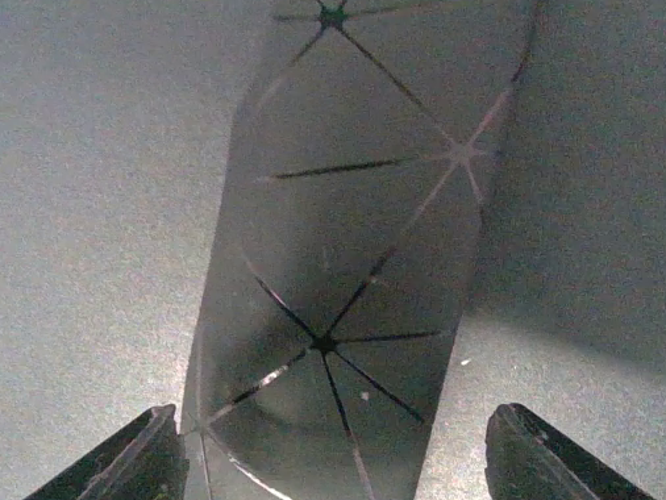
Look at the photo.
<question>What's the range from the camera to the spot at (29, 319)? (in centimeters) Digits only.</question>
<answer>16.1</answer>
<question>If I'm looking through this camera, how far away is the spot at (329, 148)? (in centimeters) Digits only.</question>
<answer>9.4</answer>
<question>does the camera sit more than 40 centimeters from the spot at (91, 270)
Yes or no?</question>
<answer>No</answer>
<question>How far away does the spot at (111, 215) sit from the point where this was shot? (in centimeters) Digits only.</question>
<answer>14.8</answer>
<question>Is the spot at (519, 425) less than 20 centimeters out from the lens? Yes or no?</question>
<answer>Yes</answer>
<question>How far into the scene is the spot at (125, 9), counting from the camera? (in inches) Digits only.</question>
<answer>5.5</answer>
